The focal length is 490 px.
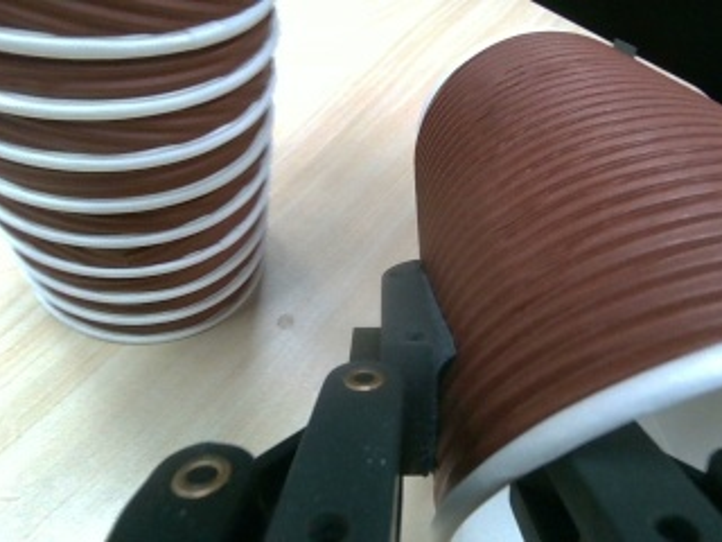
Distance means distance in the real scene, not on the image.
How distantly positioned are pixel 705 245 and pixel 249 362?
0.158 m

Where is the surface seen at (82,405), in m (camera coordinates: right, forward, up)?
(-0.092, 0.167, -0.045)

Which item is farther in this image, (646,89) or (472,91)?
(472,91)

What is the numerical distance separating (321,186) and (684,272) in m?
0.202

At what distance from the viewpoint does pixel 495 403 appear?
0.227 feet

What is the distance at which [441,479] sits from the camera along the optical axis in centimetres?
7.7

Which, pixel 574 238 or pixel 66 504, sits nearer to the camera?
pixel 574 238

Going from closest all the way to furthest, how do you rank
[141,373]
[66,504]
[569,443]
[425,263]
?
1. [569,443]
2. [425,263]
3. [66,504]
4. [141,373]

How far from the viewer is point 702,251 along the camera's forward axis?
5.9 cm

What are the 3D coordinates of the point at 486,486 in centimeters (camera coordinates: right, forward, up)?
(1.8, 6.8, -3.0)

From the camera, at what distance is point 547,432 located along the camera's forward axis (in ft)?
0.200

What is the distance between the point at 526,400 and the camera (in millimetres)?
65

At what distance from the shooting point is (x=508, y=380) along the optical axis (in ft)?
0.225

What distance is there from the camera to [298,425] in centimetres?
17.7

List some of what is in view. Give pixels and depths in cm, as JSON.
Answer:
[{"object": "cup", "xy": [632, 260], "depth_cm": 6.3}]

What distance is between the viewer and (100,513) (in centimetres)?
15.1

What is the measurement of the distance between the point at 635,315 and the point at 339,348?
146 millimetres

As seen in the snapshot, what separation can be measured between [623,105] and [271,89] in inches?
3.72
